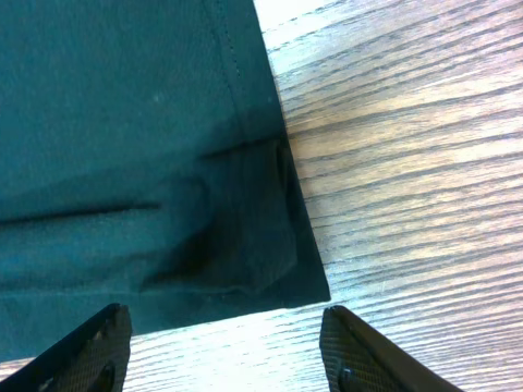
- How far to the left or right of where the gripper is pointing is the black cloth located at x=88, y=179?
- Left: 61 mm.
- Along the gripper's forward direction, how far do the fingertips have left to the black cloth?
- Approximately 74 mm.
